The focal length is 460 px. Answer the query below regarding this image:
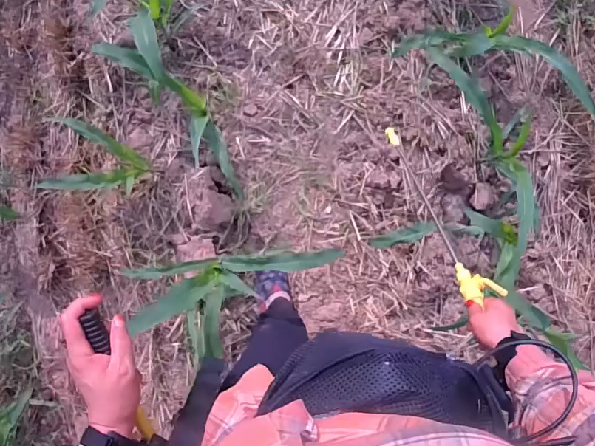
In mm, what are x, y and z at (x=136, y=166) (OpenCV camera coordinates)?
(-399, -136, 1064)

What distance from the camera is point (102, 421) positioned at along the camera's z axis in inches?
14.34

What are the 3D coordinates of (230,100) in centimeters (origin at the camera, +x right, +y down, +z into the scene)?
(-18.9, -33.5, 121.6)

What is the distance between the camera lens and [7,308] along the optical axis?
48.16 inches

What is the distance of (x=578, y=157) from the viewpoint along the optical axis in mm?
1248

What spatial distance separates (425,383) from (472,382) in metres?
0.054

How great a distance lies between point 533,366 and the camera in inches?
17.33

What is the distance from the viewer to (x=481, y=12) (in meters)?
1.228

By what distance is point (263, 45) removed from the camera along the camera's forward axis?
121.9 cm

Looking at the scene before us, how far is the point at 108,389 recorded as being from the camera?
36.8 cm

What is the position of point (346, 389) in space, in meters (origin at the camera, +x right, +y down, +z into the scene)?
(0.038, 0.135, 0.350)

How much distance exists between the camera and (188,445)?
0.404 m

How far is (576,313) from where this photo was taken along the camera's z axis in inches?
48.49
